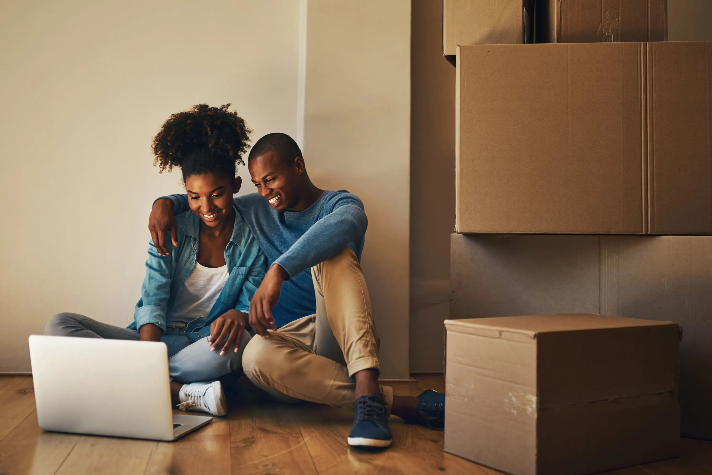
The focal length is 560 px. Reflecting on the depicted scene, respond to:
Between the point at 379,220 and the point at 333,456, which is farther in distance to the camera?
the point at 379,220

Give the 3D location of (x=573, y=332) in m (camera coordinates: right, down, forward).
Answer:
(0.37, 0.16, 0.95)

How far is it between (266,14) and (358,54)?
1.10ft

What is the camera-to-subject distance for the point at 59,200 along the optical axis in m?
1.75

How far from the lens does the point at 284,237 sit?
1.55 meters

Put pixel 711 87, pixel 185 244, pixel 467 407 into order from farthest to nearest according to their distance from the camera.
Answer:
1. pixel 185 244
2. pixel 711 87
3. pixel 467 407

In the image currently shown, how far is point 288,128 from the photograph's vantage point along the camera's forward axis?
1844 millimetres

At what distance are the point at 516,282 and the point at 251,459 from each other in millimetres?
727

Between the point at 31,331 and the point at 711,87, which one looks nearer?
the point at 711,87

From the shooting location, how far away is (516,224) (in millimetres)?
1258

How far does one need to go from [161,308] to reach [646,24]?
4.53ft

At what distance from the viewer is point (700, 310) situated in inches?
47.0

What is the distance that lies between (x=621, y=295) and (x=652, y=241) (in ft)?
0.45

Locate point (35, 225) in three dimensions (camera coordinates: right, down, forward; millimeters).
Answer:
(-998, -38, 1745)

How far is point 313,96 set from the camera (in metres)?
1.78

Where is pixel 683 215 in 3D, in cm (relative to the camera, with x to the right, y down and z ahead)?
(72, -5, 123)

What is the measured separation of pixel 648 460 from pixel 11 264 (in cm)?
179

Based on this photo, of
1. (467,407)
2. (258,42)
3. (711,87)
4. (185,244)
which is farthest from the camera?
(258,42)

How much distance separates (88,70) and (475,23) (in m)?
1.21

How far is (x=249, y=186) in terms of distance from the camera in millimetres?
1819

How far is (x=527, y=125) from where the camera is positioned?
126cm

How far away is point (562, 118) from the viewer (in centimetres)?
125
